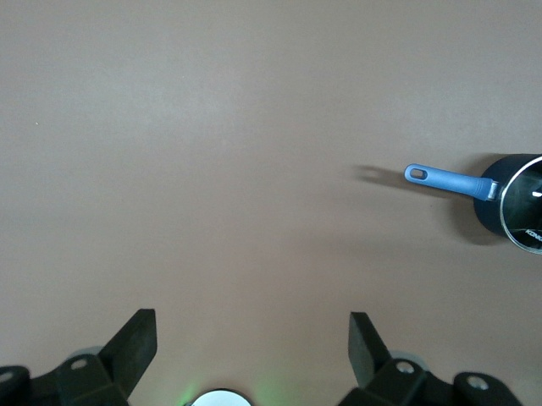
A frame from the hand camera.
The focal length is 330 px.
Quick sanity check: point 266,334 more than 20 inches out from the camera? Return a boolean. true
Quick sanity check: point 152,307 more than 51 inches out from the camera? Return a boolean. false
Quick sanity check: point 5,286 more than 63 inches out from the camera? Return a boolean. false
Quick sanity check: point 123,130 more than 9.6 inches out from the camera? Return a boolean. true
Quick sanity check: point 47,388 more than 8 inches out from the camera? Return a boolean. false
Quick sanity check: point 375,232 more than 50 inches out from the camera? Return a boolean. false
